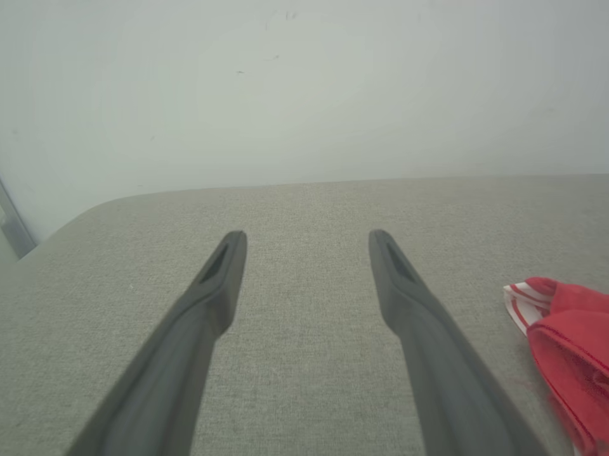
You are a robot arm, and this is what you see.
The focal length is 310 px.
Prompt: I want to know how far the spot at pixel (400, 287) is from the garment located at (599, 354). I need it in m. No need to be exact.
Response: Approximately 0.20 m.

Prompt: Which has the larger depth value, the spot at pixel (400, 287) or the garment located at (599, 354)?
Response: The garment located at (599, 354).

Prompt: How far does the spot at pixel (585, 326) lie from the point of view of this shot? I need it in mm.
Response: Approximately 205 mm.

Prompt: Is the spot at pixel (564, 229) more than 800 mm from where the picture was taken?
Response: No.

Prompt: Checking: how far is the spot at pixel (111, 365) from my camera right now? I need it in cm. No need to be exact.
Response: Approximately 24 cm.

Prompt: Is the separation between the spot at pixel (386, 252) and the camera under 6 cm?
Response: No.

